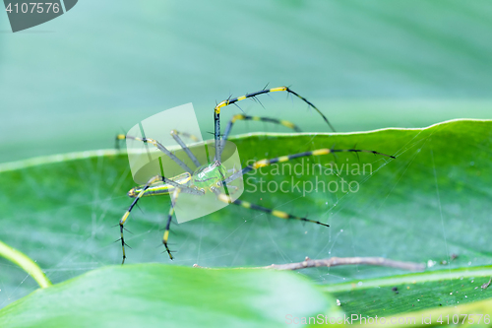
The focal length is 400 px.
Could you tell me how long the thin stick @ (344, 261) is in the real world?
Probably 24 millimeters.
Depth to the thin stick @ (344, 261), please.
40 millimeters or so.
